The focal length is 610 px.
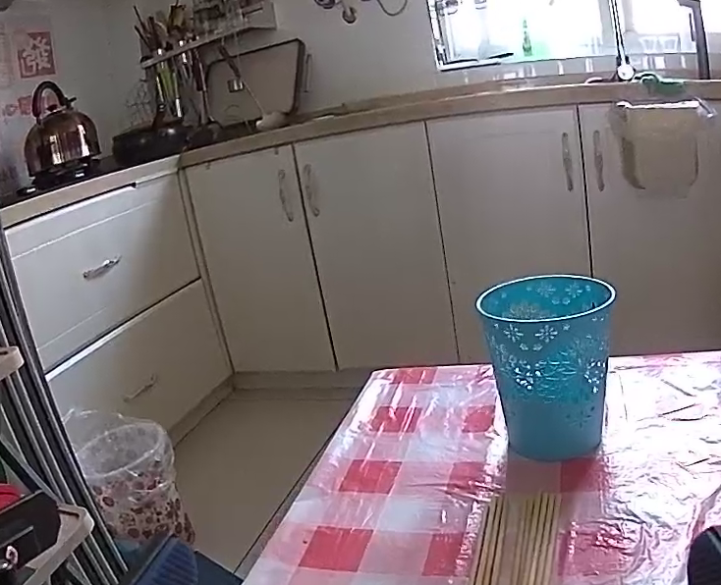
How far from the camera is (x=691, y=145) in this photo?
1.13 meters

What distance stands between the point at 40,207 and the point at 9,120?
0.73 meters

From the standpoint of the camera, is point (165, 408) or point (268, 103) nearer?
point (165, 408)

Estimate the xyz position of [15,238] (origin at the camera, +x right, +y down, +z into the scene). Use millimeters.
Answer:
(-754, -138, 1161)

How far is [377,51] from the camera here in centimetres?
195.2

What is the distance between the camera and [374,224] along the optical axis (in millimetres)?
1582

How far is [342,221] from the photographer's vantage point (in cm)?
161.2

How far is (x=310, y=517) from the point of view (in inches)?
21.46

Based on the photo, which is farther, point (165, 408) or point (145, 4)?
point (145, 4)

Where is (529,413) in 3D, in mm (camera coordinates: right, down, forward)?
(161, 115, 553)

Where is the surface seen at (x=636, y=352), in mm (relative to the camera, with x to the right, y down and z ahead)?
(707, 146, 1438)

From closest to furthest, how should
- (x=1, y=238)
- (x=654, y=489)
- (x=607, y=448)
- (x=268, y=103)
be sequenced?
1. (x=654, y=489)
2. (x=607, y=448)
3. (x=1, y=238)
4. (x=268, y=103)

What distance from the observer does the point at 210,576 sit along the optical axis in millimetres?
1074

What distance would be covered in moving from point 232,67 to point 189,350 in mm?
1013

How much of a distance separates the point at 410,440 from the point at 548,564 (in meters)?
0.25

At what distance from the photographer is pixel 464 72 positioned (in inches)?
74.79

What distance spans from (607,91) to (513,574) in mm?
1179

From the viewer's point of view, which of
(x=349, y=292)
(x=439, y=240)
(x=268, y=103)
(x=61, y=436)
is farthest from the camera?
(x=268, y=103)

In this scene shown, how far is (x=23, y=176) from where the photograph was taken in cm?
175.6

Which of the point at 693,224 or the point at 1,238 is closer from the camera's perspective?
the point at 1,238

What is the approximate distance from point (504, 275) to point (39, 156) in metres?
1.35

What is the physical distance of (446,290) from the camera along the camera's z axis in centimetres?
157.3

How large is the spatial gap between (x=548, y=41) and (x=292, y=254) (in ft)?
3.52
